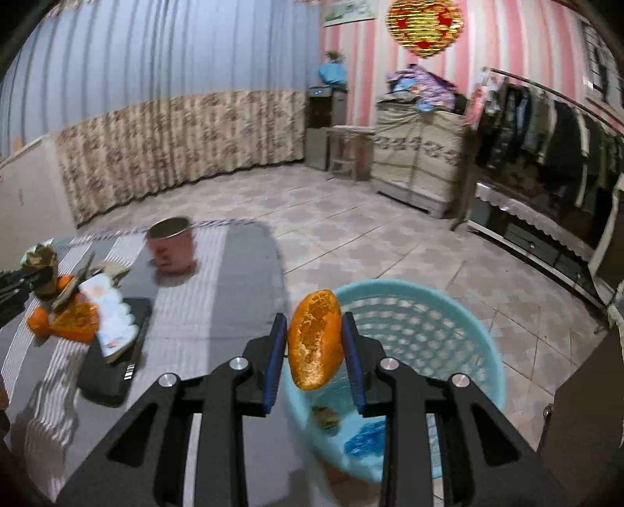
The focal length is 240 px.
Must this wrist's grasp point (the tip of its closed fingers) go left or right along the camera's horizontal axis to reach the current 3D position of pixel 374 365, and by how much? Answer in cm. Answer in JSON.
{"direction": "right", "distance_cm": 2.1}

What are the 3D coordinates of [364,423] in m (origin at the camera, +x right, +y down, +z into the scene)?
(0.089, 0.293, 0.340)

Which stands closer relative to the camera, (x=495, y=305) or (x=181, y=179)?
(x=495, y=305)

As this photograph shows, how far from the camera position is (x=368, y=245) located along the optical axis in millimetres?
1349

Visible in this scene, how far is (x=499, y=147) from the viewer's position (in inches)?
42.85

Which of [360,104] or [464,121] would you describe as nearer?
[464,121]

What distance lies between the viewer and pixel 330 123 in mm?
2379

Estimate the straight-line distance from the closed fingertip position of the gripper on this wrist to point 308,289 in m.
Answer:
0.898

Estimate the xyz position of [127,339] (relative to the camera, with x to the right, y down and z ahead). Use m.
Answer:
(-0.199, 0.089, 0.189)

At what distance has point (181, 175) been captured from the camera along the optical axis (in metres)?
2.093

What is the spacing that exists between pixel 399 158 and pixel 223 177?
1790 millimetres

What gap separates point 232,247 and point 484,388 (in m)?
0.425

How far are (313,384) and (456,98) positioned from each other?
2.160 metres

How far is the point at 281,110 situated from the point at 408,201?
70.18 inches

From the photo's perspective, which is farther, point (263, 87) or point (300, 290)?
point (263, 87)

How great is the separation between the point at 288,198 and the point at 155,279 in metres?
1.659

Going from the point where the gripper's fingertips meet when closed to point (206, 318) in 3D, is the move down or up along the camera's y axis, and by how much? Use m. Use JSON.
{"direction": "down", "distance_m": 0.039}

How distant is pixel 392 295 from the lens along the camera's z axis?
0.312 m

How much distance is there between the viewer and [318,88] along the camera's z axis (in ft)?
7.338

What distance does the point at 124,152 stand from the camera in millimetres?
1538

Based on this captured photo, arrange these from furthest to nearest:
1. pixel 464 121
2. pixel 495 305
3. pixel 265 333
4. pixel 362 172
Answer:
pixel 362 172 → pixel 464 121 → pixel 495 305 → pixel 265 333

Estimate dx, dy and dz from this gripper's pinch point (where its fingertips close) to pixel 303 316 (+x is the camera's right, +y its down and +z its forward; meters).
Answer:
(-0.006, -0.005, -0.004)

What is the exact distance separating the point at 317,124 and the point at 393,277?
2163 millimetres

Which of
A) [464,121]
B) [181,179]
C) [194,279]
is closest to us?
[194,279]

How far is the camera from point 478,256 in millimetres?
1320

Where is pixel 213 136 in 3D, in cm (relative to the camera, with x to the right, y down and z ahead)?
(-103.8, -124.5, 212.8)

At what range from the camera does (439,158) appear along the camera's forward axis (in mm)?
1526
